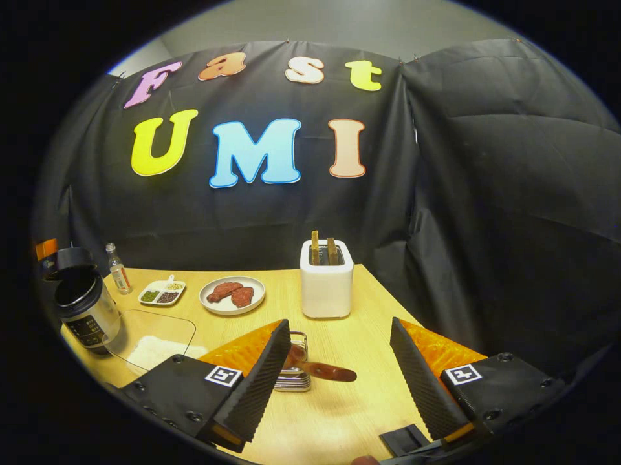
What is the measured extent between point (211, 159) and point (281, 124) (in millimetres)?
326

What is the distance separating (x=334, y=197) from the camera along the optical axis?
0.868 metres

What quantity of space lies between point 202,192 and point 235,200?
0.488 feet

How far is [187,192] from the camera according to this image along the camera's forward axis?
2.407 ft

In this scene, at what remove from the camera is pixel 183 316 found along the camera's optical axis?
0.450m

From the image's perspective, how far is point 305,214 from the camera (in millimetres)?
851

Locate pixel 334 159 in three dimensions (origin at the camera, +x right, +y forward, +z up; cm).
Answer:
(9.6, 83.5, 35.6)

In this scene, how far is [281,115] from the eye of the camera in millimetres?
756

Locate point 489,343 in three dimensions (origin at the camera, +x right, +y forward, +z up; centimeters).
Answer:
(64.6, 44.4, -48.1)

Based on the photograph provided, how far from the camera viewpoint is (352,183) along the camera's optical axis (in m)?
0.879

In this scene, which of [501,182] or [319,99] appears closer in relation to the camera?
[501,182]

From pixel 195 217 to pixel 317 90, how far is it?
836 millimetres

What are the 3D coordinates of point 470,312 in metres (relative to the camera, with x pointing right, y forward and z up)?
(0.596, 0.560, -0.354)

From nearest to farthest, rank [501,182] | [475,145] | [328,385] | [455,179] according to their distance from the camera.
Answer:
[328,385], [501,182], [475,145], [455,179]

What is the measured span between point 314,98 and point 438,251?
945mm

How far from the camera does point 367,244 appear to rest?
94.8 centimetres

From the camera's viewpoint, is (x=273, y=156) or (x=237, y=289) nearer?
(x=237, y=289)

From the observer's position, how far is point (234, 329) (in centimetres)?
42.7

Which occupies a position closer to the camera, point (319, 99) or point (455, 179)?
point (455, 179)

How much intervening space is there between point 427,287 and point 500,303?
0.319 meters

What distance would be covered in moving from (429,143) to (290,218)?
70.5 cm

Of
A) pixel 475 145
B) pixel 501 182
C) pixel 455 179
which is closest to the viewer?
pixel 501 182

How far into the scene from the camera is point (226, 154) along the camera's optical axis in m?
0.741
